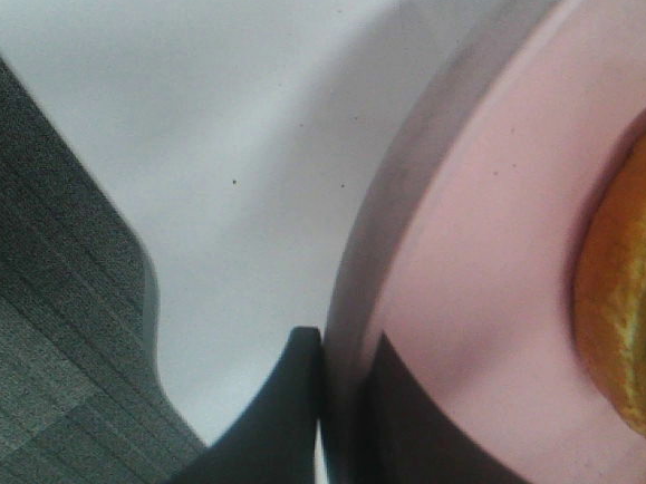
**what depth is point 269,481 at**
Approx. 66 mm

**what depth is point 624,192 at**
Approx. 131 mm

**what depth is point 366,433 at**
Approx. 86 mm

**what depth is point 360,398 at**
Approx. 93 mm

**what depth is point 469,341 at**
Approx. 126 mm

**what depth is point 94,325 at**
Approx. 1021 mm

